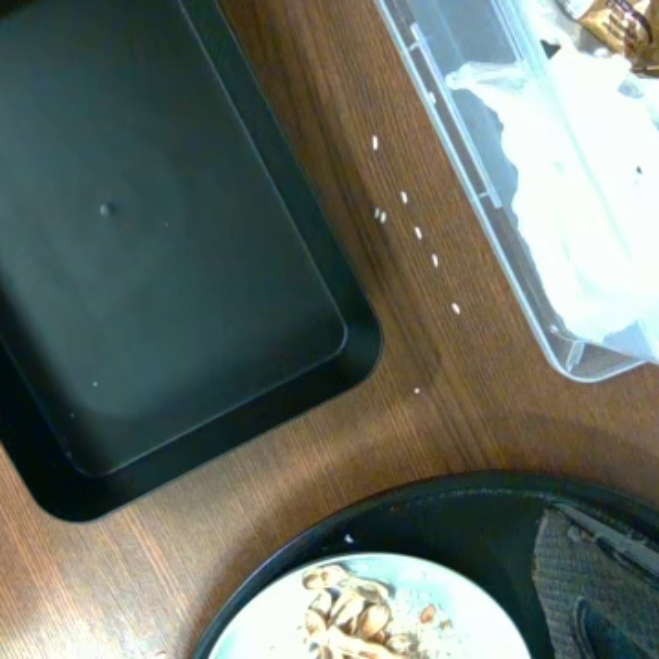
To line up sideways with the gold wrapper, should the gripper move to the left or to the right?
right
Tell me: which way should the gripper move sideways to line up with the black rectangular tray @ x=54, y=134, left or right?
left
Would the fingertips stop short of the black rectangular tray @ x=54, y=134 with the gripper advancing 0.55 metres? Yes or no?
no
